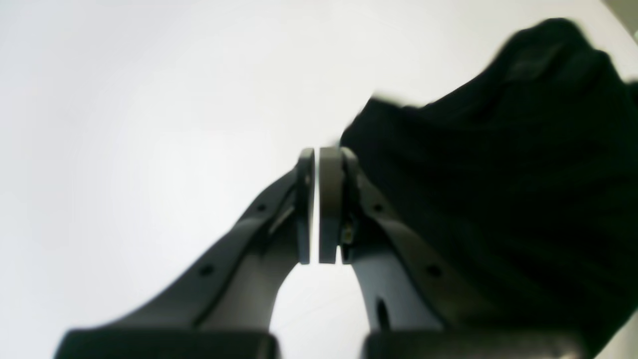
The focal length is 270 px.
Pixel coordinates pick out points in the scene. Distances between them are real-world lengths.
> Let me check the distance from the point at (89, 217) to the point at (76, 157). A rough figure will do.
roughly 5 cm
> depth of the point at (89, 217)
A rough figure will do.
roughly 18 cm
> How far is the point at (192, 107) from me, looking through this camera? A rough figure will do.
roughly 22 cm
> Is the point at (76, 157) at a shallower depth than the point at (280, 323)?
no
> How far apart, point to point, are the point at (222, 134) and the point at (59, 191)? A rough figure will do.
roughly 11 cm
